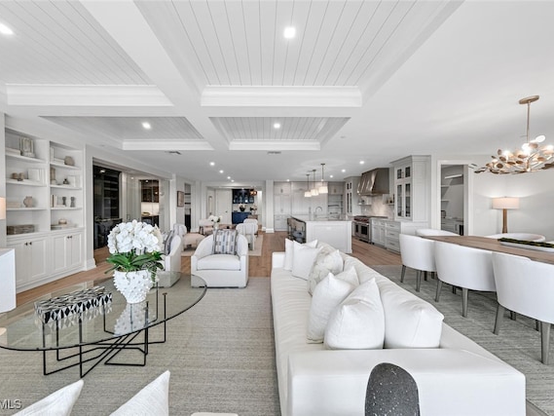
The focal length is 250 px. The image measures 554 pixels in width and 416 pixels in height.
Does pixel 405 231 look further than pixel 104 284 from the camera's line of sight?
Yes

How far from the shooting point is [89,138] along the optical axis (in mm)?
4575

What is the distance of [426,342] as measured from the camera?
1221 mm

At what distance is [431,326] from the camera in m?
1.22

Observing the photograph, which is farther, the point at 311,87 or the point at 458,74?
the point at 311,87

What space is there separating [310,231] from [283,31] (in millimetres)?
5103

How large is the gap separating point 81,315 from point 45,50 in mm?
2376

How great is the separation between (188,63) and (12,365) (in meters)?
2.96

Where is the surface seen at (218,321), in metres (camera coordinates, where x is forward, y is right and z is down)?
(2.70, -0.64, 1.23)

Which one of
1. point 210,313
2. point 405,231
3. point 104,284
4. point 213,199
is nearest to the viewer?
point 104,284

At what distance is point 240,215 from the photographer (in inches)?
561

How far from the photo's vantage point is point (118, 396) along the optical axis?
1.63 meters

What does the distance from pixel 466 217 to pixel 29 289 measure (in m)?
8.79

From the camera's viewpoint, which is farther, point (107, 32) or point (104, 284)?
point (104, 284)

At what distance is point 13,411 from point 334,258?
95.9 inches

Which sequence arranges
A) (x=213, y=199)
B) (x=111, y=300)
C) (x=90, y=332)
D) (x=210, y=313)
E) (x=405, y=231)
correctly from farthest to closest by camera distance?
(x=213, y=199), (x=405, y=231), (x=210, y=313), (x=111, y=300), (x=90, y=332)

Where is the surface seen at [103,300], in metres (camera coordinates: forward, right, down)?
(1.95, -1.39, 0.74)

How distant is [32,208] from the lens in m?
3.70

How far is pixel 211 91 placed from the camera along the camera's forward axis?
9.60 ft

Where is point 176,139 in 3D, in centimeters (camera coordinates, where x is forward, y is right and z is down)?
(532, -217, -147)

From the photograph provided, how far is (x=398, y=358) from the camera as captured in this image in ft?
3.62

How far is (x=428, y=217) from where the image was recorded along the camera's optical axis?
251 inches

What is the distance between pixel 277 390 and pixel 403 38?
9.29ft
